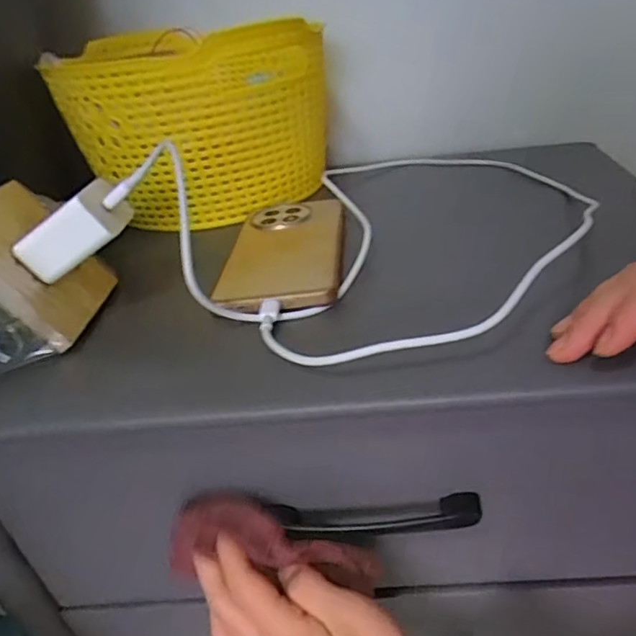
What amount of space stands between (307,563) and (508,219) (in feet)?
1.174

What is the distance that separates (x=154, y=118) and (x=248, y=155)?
0.071m

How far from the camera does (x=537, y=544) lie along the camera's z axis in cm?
33.5

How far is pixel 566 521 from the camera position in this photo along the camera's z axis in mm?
324

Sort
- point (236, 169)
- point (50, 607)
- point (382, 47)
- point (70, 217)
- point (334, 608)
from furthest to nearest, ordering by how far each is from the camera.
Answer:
1. point (382, 47)
2. point (236, 169)
3. point (50, 607)
4. point (70, 217)
5. point (334, 608)

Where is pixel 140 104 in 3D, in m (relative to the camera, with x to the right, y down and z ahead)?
(-0.124, -0.151, 0.425)

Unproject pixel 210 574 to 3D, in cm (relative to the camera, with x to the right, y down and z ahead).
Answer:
(-5.9, 14.3, 31.0)

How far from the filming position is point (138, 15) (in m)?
0.703

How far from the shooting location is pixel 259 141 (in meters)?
0.453

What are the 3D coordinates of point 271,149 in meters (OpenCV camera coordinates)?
(-0.035, -0.133, 0.463)

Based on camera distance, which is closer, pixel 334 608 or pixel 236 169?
pixel 334 608

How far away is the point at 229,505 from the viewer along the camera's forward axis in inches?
12.11

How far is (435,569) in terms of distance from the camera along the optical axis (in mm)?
352

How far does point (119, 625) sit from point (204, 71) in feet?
1.289

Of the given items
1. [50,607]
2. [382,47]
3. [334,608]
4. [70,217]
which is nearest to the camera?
[334,608]

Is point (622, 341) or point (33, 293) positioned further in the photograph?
point (33, 293)

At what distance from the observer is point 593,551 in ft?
1.093

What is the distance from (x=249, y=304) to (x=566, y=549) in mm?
249

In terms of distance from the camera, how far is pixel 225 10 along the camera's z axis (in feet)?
2.054

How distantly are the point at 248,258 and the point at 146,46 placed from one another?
0.330 meters

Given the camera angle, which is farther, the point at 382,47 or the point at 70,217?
the point at 382,47

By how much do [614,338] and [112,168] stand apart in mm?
398

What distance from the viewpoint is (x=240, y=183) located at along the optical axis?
46.5cm
